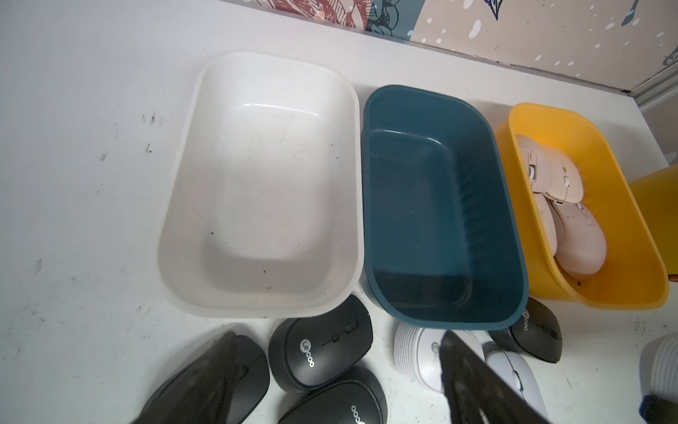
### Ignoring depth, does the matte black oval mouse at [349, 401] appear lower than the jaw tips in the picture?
Yes

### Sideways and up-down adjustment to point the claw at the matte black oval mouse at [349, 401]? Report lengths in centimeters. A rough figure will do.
Right: 1 cm and down: 13 cm

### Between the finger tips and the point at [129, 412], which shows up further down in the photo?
The point at [129, 412]

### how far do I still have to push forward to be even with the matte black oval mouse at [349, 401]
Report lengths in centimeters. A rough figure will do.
Approx. 4 cm

